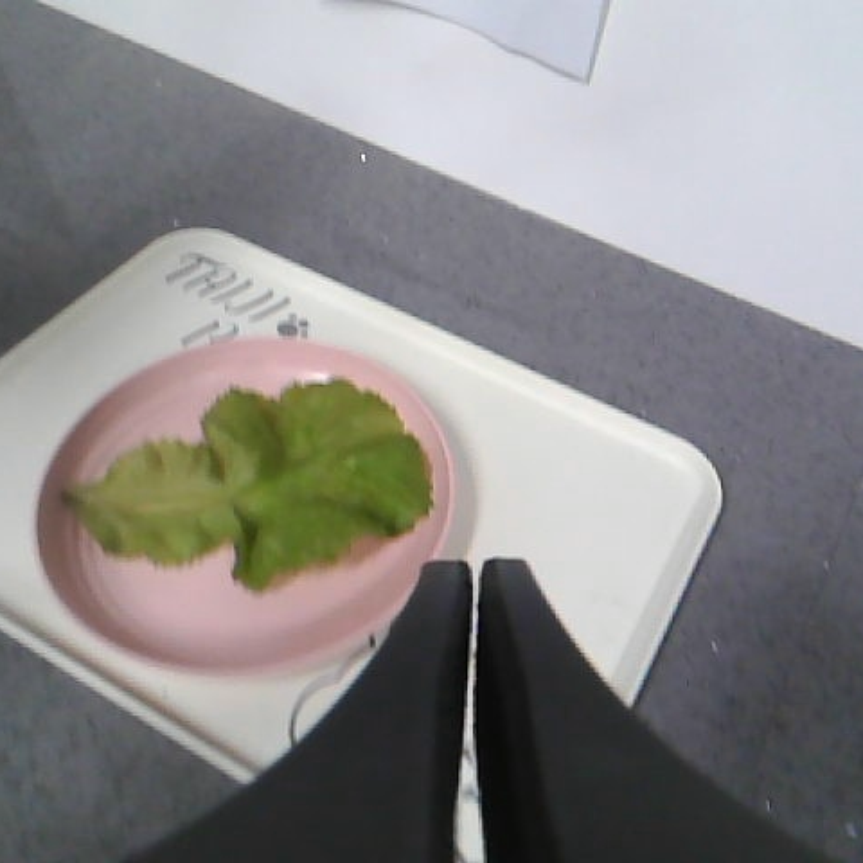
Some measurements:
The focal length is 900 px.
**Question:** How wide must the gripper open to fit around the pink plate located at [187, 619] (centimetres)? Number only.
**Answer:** 19.4

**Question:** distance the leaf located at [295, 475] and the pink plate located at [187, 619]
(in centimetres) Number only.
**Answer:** 8.5

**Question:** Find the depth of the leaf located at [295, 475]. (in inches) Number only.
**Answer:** 17.8

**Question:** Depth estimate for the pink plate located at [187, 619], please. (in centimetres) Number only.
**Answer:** 41.3

